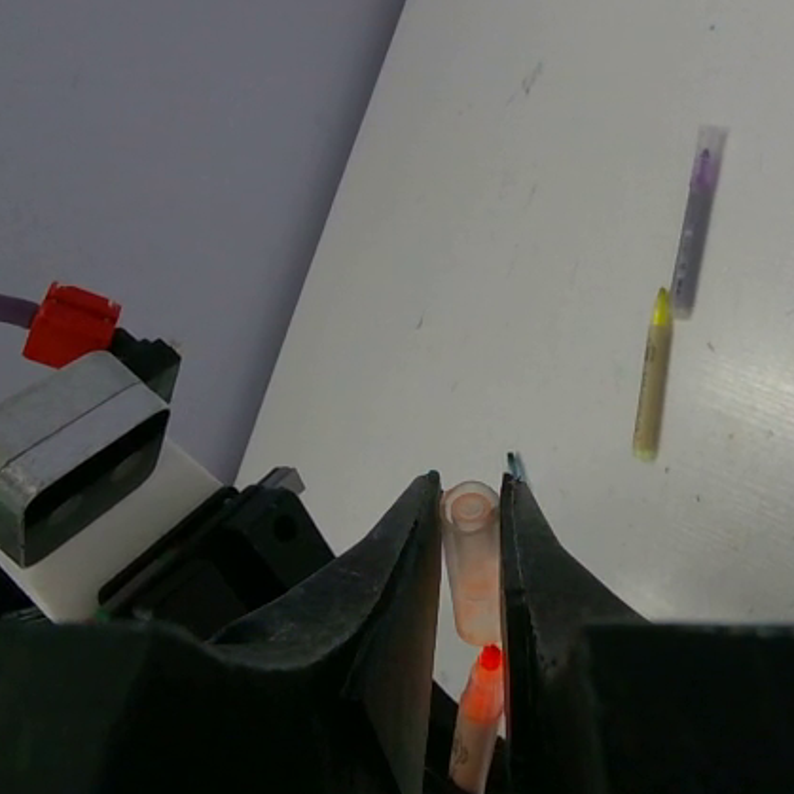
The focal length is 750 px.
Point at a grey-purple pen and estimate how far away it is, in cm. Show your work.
Pixel: (707, 158)
Opposite edges: (677, 317), (713, 127)
Span in pixels = √((713 − 677)² + (317 − 127)²) = 193 px
Actual span ≈ 12.2 cm
Depth = focal length × actual span ÷ span in pixels = 750 × 12.2 ÷ 193 = 47.4 cm
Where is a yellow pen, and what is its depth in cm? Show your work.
Pixel: (645, 442)
Opposite edges: (643, 458), (665, 289)
Span in pixels = √((665 − 643)² + (458 − 289)²) = 170 px
Actual span ≈ 10.4 cm
Depth = focal length × actual span ÷ span in pixels = 750 × 10.4 ÷ 170 = 45.9 cm
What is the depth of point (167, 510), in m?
0.214
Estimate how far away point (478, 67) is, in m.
0.653
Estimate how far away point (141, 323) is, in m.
0.721
